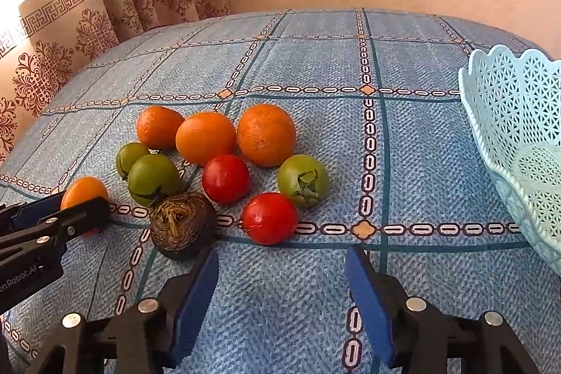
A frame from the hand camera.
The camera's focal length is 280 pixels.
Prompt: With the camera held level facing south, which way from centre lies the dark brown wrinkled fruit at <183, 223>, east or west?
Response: east

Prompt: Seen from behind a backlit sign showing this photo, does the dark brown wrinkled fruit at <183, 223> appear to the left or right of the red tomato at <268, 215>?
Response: right

